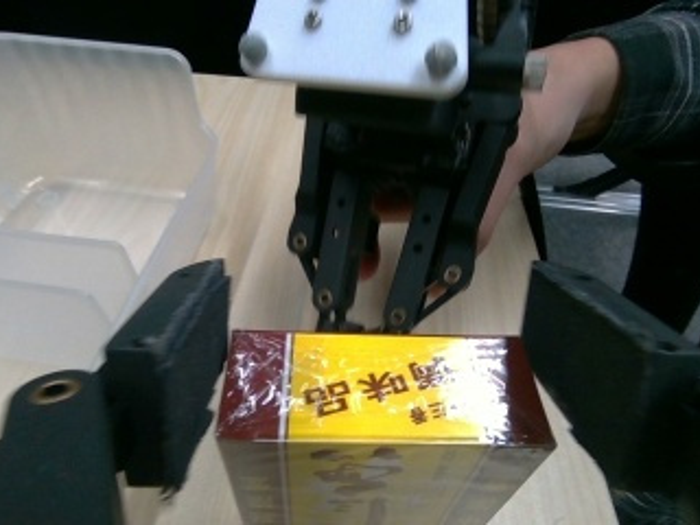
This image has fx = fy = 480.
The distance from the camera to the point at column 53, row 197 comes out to 297 millimeters.
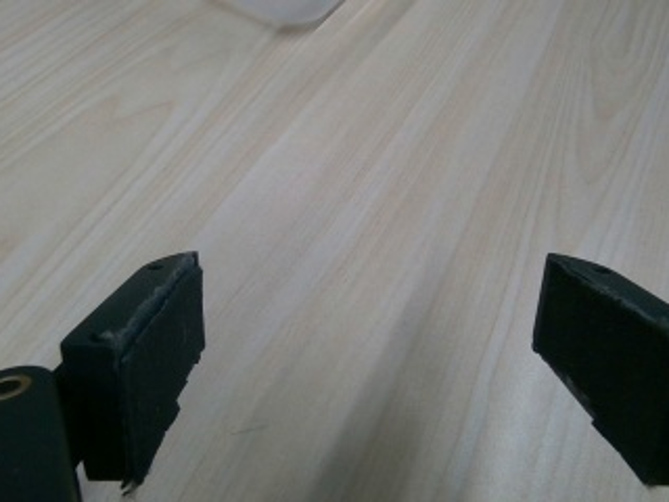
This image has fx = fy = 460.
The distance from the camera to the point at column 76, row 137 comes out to 177 millimeters.
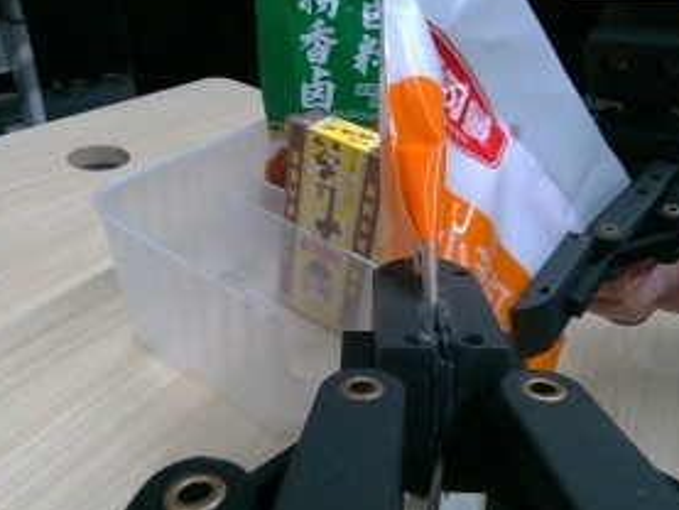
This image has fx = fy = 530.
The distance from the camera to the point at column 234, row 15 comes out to 1414 millimeters.
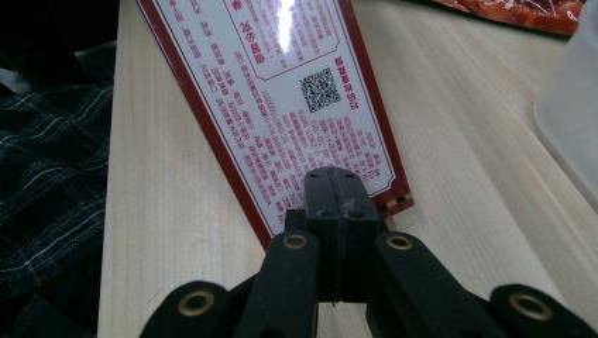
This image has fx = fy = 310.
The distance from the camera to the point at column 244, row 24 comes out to 102 millimeters.
